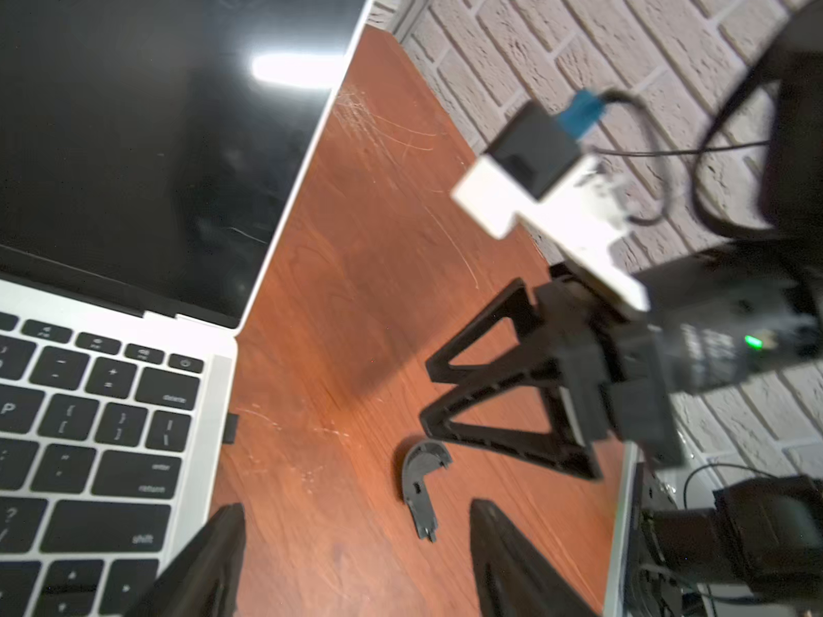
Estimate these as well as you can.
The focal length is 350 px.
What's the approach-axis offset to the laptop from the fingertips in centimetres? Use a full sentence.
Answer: Ignoring sideways offset, the laptop is ahead of the fingertips along the tool axis by 8.9 centimeters.
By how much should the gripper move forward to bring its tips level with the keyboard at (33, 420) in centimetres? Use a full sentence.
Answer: Depth-wise, along the approach, the keyboard lies in front of the fingers by 4.2 centimeters.
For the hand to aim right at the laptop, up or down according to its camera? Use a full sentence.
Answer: Per the wrist feed, pointing the jaws at the laptop needs a move up.
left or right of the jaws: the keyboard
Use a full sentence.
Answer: The lateral correction needed for the keyboard is to the left.
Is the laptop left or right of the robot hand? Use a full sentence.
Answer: From the hand's current position, the laptop is to the left.
